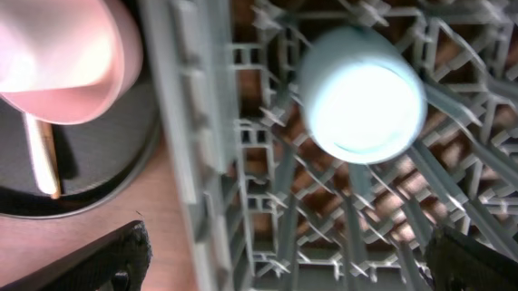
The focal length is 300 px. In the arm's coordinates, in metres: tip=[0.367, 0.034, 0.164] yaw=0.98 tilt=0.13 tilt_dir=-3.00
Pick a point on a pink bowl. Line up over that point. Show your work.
Pink bowl: at (71, 105)
Spot straight below the gripper: (305, 108)
Gap right in the picture ≈ -0.184 m
Gap up in the picture ≈ 0.005 m
Picture right, in the arm's axes = (cos(yaw), sin(yaw)) = (cos(0.98), sin(0.98)) = (0.557, 0.830)
Picture up, in the arm's axes = (-sin(yaw), cos(yaw)) = (-0.830, 0.557)
Move = gap right * picture right + gap up * picture up = -0.184 * (0.557, 0.830) + 0.005 * (-0.830, 0.557) = (-0.107, -0.150) m
New position = tip + move = (0.367, 0.034) + (-0.107, -0.150) = (0.260, -0.116) m
Length of the move = sqrt((-0.107)^2 + (-0.150)^2) = 0.184 m
Lined up already (within 0.02 m)? 0.184 >= 0.02, so no
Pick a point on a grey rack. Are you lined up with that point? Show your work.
Grey rack: at (242, 263)
Spot straight below the gripper: (305, 108)
Gap right in the picture ≈ -0.057 m
Gap up in the picture ≈ -0.155 m
Picture right, in the arm's axes = (cos(yaw), sin(yaw)) = (cos(0.98), sin(0.98)) = (0.557, 0.830)
Picture up, in the arm's axes = (-sin(yaw), cos(yaw)) = (-0.830, 0.557)
Move = gap right * picture right + gap up * picture up = -0.057 * (0.557, 0.830) + (-0.155) * (-0.830, 0.557) = (0.097, -0.134) m
New position = tip + move = (0.367, 0.034) + (0.097, -0.134) = (0.464, -0.100) m
Length of the move = sqrt(0.097^2 + (-0.134)^2) = 0.165 m
Lined up (within 0.02 m)? 0.165 >= 0.02, so no
